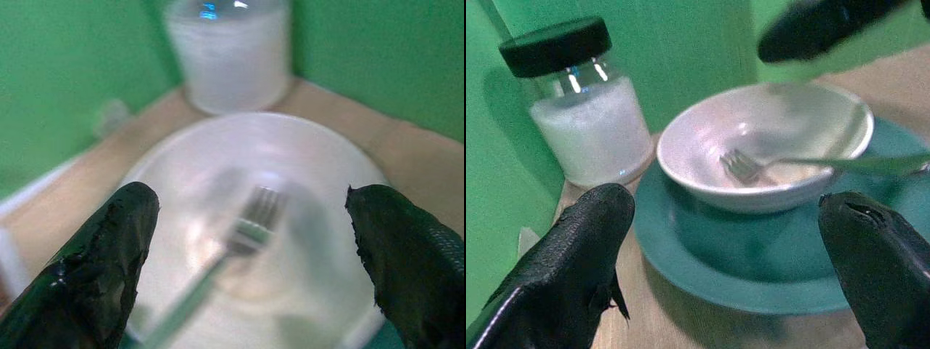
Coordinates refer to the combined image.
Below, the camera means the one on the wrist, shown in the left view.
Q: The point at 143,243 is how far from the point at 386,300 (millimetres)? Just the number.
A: 69
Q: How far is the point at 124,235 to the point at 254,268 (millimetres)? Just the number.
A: 114
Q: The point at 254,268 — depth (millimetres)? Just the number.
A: 173
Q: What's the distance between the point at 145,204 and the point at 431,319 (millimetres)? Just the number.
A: 78
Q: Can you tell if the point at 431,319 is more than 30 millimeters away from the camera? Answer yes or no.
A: Yes
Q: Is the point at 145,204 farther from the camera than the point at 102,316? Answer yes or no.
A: Yes
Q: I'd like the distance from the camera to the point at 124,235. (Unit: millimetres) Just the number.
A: 74
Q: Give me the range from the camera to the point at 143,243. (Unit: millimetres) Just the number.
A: 87
